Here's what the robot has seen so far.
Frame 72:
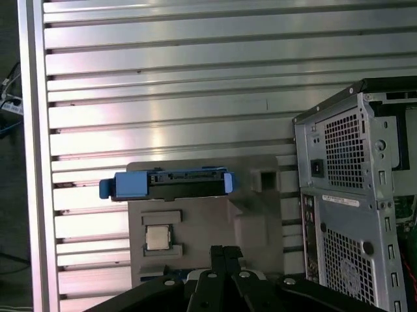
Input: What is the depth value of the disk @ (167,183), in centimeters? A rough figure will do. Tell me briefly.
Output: Approximately 22 centimeters.
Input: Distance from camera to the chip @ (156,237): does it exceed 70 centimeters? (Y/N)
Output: N
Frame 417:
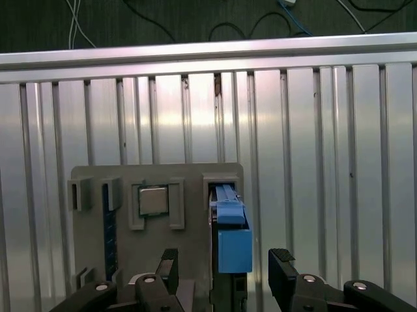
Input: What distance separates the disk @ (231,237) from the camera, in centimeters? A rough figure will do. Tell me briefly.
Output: Its depth is about 16 centimeters.
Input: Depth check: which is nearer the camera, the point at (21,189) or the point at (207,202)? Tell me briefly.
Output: The nearer one is the point at (207,202).
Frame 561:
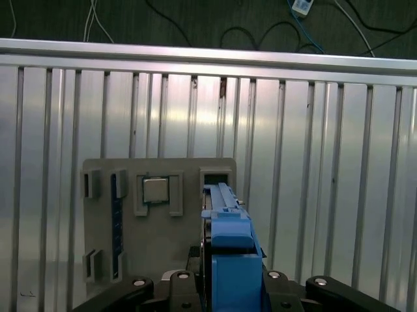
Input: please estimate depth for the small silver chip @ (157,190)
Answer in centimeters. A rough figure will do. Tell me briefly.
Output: The depth is 34 centimeters.
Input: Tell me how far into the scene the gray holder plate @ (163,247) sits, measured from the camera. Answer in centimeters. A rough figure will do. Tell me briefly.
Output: 35 centimeters, roughly.
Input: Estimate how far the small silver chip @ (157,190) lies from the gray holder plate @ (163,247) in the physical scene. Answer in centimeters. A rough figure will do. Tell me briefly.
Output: Roughly 8 centimeters.
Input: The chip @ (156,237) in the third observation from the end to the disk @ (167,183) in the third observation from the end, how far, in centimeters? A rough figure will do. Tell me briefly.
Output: The distance is about 16 centimeters.
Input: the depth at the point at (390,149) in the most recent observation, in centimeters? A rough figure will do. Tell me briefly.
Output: Depth: 35 centimeters.
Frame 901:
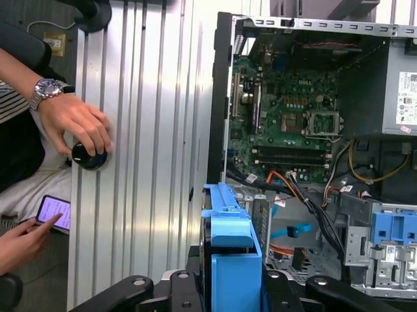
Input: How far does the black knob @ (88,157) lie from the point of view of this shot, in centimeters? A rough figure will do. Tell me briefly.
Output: I'd estimate 50 centimeters.
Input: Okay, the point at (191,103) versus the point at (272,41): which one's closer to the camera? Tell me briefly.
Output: Pretty sure it's the point at (272,41).
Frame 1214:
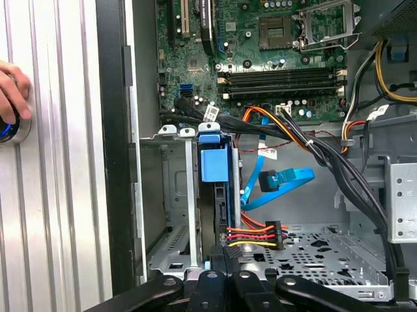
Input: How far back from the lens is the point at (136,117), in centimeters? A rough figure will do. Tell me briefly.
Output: 20 centimeters.
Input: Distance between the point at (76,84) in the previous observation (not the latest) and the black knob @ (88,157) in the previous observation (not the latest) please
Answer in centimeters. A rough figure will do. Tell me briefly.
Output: Roughly 17 centimeters in a straight line.
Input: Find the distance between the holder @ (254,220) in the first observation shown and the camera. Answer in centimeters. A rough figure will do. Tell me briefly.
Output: About 37 centimeters from the camera.
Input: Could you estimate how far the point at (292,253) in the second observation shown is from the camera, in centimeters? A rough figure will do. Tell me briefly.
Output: It's roughly 32 centimeters from the lens.
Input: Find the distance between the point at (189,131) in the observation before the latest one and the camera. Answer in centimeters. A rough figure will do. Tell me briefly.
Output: Around 55 centimeters.
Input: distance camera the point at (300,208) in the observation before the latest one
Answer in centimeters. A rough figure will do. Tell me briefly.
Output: It's roughly 55 centimeters from the lens.
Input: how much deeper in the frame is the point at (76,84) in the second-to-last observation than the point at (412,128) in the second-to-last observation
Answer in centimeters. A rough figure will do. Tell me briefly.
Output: Approximately 16 centimeters.
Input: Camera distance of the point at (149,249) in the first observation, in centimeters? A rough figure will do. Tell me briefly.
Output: Somewhere near 35 centimeters.
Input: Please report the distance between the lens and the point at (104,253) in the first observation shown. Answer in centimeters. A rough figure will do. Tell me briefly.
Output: I'd say 37 centimeters.
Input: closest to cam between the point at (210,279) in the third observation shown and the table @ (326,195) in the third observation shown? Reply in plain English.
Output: Going with the point at (210,279) in the third observation shown.
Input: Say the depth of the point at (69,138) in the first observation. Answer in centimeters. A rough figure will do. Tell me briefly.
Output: 38 centimeters, roughly.
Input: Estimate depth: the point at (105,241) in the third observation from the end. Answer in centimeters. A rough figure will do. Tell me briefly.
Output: 35 centimeters, roughly.
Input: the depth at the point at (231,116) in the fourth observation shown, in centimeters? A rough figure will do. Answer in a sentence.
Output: The camera is 52 centimeters from the point at (231,116) in the fourth observation shown.
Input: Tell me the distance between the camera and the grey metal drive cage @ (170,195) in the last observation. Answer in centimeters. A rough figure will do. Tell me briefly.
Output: Approximately 37 centimeters.
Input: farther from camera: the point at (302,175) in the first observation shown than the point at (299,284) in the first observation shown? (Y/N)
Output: Y
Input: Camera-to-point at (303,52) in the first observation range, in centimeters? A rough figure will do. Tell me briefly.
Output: Maybe 39 centimeters.
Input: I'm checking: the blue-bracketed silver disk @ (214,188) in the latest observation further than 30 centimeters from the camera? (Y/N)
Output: N
